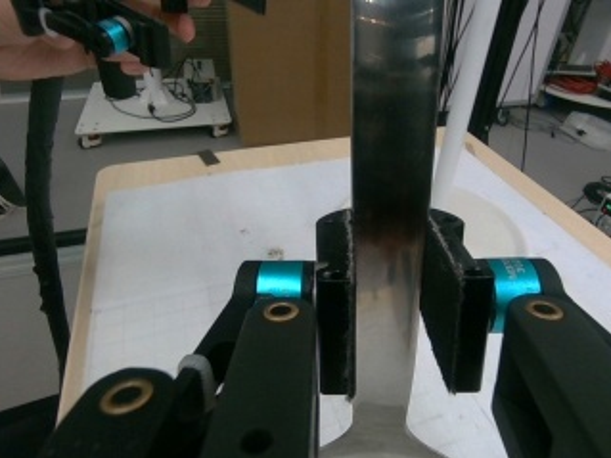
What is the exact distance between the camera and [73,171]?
176.7 cm

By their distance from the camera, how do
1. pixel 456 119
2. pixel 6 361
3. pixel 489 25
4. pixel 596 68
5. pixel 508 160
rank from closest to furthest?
pixel 489 25
pixel 456 119
pixel 6 361
pixel 508 160
pixel 596 68

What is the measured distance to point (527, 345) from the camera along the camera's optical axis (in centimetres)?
6.1

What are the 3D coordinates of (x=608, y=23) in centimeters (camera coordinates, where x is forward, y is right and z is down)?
(229.6, 179.0, -121.7)

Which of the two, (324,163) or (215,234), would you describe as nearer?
(215,234)

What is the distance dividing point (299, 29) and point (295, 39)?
0.040m

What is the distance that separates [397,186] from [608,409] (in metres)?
0.046

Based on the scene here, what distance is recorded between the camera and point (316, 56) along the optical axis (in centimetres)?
177.5

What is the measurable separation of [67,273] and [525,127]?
7.510 ft

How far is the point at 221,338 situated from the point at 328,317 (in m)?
0.021

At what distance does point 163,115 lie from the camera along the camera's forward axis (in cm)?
200.1

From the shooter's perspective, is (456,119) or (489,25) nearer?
(489,25)

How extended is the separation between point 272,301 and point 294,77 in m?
1.860

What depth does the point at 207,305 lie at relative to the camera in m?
0.378

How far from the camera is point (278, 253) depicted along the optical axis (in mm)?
432

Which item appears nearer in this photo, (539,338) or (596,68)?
(539,338)

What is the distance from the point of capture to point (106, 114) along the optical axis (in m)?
2.001

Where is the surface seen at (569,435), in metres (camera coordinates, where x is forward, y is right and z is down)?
(0.048, 0.033, 0.026)

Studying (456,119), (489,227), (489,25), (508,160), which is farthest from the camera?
(508,160)

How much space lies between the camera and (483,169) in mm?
583

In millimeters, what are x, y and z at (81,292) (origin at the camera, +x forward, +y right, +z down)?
(396, -203, 58)

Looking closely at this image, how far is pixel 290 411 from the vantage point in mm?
52

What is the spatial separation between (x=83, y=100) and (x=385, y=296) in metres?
2.659
